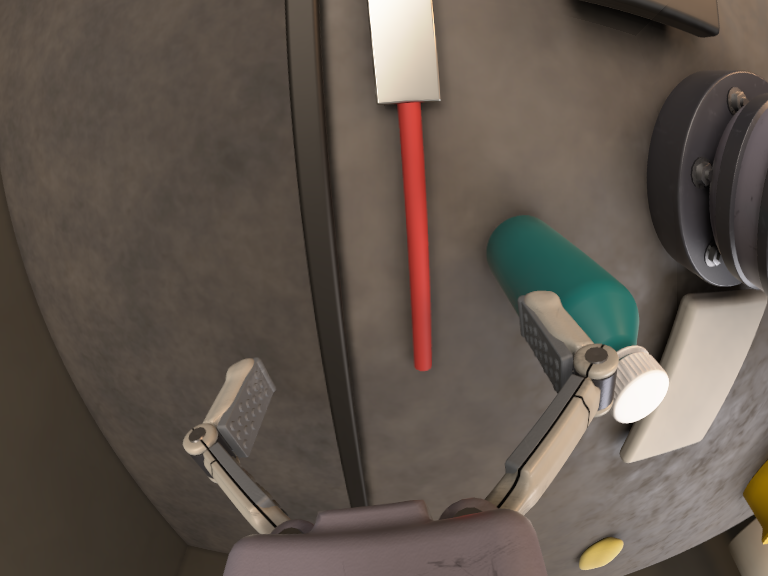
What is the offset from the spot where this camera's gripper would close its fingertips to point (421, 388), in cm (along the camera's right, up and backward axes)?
(3.5, -7.8, -22.5)

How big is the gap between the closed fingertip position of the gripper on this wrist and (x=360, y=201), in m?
0.171

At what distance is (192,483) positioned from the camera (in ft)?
5.294

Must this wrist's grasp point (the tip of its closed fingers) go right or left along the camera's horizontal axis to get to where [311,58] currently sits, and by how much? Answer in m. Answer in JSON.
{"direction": "left", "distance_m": 0.051}

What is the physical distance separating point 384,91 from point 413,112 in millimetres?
25

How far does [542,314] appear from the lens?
0.341 feet

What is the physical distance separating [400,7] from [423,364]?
0.930 feet

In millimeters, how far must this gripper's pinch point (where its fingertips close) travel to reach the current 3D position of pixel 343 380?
223

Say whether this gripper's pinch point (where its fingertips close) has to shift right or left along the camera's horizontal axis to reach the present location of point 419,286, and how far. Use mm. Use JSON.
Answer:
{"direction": "right", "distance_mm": 26}

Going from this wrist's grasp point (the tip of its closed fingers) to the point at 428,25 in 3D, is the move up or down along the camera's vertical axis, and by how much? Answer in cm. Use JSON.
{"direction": "up", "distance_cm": 19.8}

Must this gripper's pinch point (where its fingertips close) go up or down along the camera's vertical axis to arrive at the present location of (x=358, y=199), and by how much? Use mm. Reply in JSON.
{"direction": "up", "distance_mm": 87}

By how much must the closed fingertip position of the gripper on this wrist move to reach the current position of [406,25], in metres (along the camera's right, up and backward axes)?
(0.014, 0.197, -0.081)

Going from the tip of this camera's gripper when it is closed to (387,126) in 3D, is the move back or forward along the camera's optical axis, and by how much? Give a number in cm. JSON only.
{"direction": "forward", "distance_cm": 12.3}

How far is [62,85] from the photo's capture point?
2.590 feet

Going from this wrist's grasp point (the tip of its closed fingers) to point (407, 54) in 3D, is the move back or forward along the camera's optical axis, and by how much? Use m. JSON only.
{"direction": "forward", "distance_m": 0.090}

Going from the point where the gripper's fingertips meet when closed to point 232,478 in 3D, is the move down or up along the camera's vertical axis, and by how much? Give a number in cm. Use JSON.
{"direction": "down", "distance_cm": 2.7}

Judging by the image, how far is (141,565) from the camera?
147.8cm

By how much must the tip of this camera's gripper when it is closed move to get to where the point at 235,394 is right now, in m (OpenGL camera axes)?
(-0.049, -0.014, 0.017)

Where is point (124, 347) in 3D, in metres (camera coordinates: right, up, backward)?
(-1.037, -0.238, -1.230)
